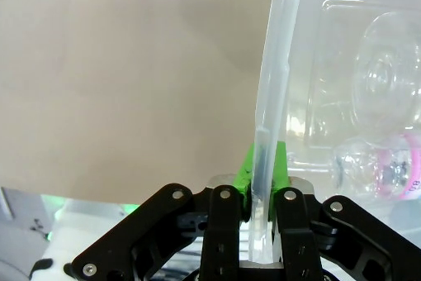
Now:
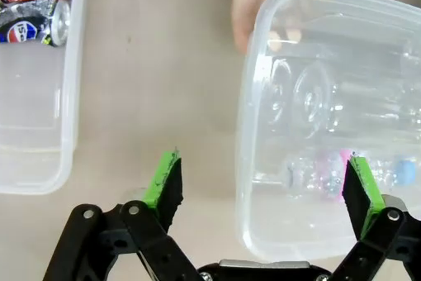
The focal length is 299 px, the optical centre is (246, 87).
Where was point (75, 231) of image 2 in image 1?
on the gripper
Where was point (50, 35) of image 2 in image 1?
out of view
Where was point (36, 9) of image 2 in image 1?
out of view
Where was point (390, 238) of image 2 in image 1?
on the gripper
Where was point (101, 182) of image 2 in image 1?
out of view
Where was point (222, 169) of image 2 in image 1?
out of view
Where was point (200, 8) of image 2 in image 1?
out of view
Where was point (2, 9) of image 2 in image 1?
out of view
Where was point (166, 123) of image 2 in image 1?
out of view
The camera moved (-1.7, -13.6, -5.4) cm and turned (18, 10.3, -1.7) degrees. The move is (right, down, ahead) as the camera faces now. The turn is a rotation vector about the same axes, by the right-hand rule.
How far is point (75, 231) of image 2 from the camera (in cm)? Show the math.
In image 1: it moves with the camera, so can't triangulate
Depth by eye ~ 7.7 cm
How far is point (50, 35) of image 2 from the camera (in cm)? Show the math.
In image 1: out of view, so can't triangulate
Depth by eye ~ 27.6 cm
